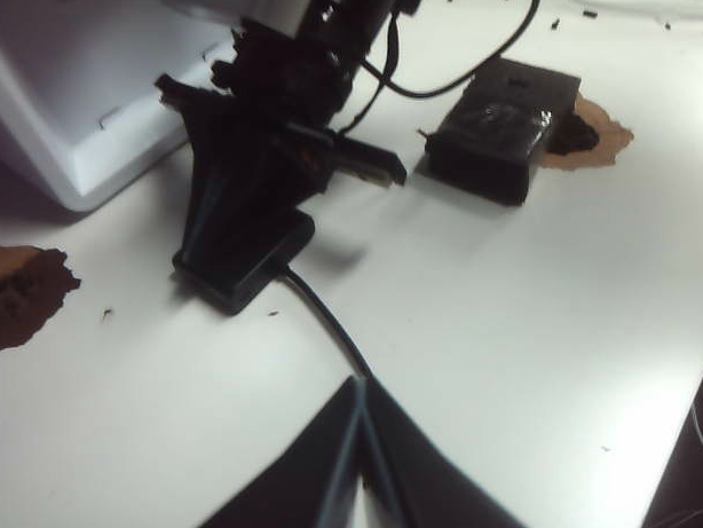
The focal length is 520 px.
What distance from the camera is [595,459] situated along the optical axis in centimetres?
24.2

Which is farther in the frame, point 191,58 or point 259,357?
point 191,58

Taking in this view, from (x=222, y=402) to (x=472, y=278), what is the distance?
15.6cm

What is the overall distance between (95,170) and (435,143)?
23.6 centimetres

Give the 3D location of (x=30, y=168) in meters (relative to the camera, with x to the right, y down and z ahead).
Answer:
(-0.207, -0.061, 0.340)

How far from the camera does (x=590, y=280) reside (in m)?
0.299

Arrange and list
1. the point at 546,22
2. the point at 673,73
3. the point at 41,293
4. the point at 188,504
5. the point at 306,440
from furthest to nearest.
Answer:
the point at 546,22 → the point at 673,73 → the point at 41,293 → the point at 188,504 → the point at 306,440

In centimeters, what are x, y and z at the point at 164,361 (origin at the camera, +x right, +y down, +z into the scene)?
(-10.4, 5.4, 29.2)

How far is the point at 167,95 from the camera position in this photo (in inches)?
12.09

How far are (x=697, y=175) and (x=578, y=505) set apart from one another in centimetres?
23.4

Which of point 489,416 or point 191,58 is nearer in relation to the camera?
point 489,416

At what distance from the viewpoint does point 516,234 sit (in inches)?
12.68

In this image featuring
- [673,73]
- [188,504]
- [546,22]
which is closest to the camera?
[188,504]

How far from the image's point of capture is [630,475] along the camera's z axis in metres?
0.236

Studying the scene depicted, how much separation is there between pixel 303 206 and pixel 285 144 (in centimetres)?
8.4

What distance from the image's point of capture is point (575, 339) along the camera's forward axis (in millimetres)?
278

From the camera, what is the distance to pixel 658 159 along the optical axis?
0.349m

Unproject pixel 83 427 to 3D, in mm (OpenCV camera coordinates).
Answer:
(-140, 86, 275)

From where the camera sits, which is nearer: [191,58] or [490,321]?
[490,321]

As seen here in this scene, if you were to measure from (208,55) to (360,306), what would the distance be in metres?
0.265

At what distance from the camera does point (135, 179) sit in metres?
0.383

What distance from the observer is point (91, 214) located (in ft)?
1.203

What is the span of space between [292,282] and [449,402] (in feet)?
0.378
